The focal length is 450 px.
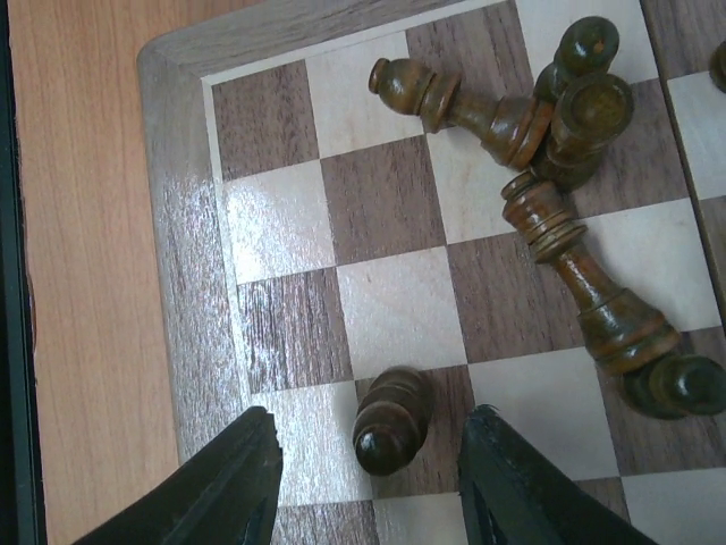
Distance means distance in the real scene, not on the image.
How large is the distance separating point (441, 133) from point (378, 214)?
0.089ft

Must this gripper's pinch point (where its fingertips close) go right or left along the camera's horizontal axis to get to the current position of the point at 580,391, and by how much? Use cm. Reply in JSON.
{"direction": "right", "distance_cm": 5.1}

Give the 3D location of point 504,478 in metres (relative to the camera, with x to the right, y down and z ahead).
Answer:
(0.021, 0.030, 0.064)

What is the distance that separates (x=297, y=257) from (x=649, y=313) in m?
0.09

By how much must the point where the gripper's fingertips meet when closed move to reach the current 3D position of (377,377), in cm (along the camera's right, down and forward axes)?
(0.2, -0.7, 1.9)

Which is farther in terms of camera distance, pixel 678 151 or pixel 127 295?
pixel 127 295

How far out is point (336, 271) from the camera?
121mm

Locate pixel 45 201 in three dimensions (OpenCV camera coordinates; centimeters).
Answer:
(-12.4, -2.7, 17.2)

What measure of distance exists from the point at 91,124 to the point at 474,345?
16.4cm

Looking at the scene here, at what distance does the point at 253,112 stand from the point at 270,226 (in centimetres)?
3.5

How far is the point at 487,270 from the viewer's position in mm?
113

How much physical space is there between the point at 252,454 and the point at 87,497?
12.8cm

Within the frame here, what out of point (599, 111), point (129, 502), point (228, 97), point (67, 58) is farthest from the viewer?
point (67, 58)

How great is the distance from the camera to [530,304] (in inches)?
4.32

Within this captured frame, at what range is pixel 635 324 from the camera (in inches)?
3.54

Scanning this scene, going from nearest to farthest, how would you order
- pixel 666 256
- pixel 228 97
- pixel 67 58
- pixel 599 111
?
pixel 599 111, pixel 666 256, pixel 228 97, pixel 67 58

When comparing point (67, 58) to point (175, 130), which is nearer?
point (175, 130)

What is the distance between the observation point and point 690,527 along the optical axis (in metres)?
0.10

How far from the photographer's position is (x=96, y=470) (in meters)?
0.16

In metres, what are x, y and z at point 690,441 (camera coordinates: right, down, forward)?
(0.074, 0.039, 0.100)

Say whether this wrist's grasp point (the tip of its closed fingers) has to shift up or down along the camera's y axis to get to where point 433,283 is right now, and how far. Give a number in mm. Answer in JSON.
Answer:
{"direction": "up", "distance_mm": 31}

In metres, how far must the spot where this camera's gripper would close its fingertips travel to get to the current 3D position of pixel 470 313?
0.04

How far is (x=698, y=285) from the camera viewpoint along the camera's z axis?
0.10 metres

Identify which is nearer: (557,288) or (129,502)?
(557,288)

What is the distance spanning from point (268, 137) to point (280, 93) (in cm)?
1.3

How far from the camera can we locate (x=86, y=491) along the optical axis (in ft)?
0.52

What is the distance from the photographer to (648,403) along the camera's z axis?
92 millimetres
